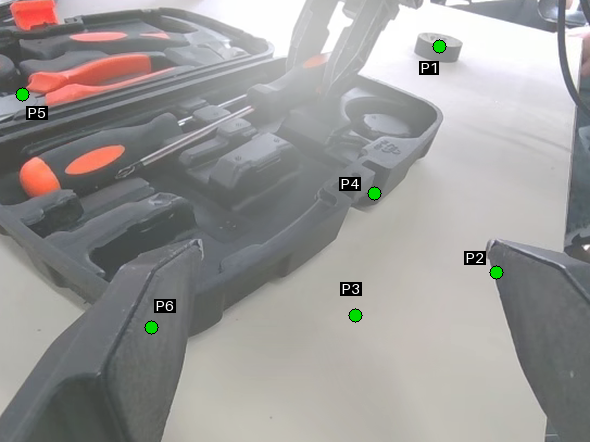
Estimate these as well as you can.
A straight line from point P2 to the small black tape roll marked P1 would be 42.9 centimeters long.
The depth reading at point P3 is 18.1 centimeters.
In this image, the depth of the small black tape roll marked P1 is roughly 46.2 centimeters.
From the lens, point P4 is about 23.4 centimeters away.
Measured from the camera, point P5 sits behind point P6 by 18.1 centimeters.
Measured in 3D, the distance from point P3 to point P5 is 22.6 centimeters.
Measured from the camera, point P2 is 9.9 centimeters away.
